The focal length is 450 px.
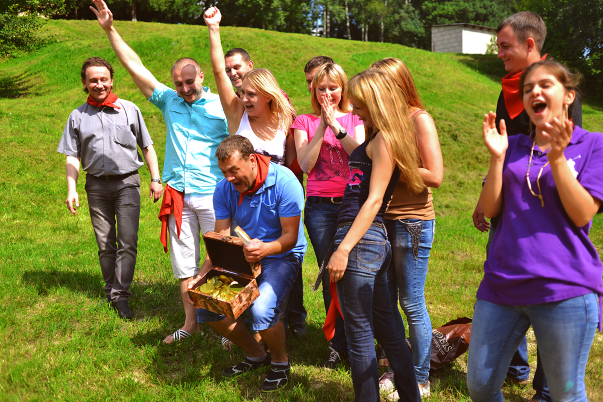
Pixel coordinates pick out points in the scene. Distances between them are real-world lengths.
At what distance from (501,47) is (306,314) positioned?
3048mm

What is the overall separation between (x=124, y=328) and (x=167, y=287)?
1.00 meters

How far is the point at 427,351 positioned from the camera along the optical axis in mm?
3311

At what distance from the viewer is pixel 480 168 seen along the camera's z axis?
13.0 meters

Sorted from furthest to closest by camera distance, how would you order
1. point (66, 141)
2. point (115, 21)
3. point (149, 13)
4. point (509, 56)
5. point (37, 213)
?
point (149, 13)
point (115, 21)
point (37, 213)
point (66, 141)
point (509, 56)

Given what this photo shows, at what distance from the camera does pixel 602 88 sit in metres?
26.4

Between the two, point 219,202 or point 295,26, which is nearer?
point 219,202

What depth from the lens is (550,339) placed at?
7.25 feet

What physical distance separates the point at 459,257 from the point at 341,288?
15.6ft

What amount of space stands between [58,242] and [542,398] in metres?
6.68

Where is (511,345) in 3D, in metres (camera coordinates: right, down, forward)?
(1.11, 0.76, 2.38)

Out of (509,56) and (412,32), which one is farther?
(412,32)

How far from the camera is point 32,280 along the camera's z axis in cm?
540

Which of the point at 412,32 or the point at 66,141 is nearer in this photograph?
the point at 66,141

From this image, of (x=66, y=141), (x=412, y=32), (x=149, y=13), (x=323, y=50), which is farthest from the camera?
(x=412, y=32)

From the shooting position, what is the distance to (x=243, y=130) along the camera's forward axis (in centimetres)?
404

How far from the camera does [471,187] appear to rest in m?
11.9

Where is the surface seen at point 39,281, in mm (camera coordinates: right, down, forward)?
(-3125, 967, 5355)

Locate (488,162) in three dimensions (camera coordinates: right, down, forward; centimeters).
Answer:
(556, -114, 1338)

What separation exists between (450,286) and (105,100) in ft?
15.5

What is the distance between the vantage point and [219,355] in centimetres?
412

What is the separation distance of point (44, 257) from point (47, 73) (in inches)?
556

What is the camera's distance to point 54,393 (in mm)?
3443
